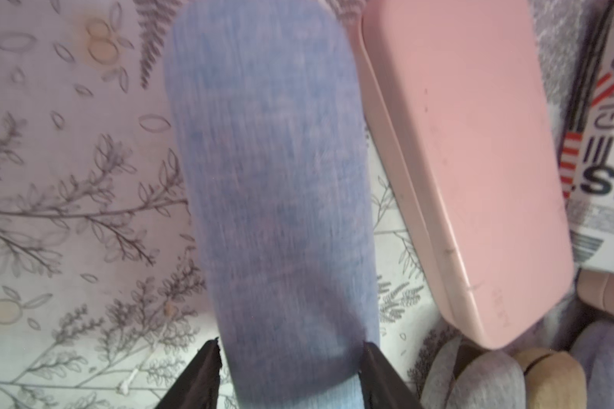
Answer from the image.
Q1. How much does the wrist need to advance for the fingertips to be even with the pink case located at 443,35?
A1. Still 4.8 cm.

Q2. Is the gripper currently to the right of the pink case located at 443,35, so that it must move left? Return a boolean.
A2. False

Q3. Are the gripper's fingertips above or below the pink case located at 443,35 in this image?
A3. In the image, the gripper's fingertips are below the pink case located at 443,35.

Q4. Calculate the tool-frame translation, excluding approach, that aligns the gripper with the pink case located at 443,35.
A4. Go 5.3 cm to the right and 9.7 cm up.

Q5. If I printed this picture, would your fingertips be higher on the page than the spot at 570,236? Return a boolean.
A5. False.

